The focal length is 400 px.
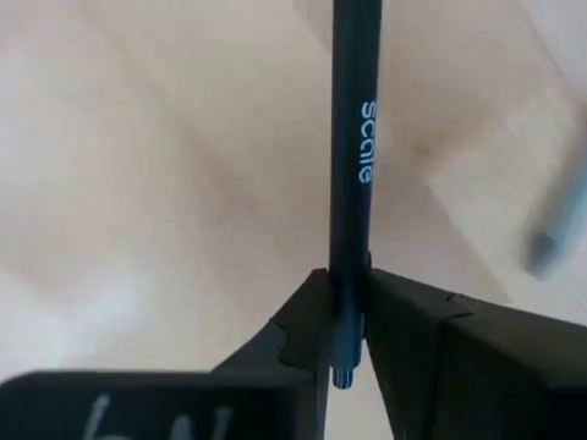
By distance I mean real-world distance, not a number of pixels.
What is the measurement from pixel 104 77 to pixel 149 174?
0.106ft

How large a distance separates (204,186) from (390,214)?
2.43 inches

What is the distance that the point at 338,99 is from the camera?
8.5 cm

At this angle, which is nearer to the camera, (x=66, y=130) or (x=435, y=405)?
(x=435, y=405)

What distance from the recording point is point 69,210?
14.2cm

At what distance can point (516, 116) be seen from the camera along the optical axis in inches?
4.44

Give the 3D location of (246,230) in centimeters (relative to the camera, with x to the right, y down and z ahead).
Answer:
(-1.6, 0.3, 13.6)

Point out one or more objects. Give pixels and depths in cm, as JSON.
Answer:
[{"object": "black pen", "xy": [354, 146], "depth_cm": 8.7}]

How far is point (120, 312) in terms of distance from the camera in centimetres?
15.4

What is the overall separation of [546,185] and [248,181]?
9.3 centimetres

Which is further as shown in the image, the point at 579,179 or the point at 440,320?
the point at 579,179

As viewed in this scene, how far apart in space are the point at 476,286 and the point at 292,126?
0.268 ft

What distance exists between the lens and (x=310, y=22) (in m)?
0.112

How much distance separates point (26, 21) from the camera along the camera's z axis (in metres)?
0.122

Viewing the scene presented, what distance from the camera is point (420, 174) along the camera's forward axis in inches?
4.81

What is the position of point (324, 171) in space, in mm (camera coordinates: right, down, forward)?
(10, -15, 126)

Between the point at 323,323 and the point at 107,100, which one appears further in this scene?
the point at 107,100

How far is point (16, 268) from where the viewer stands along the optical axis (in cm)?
15.4
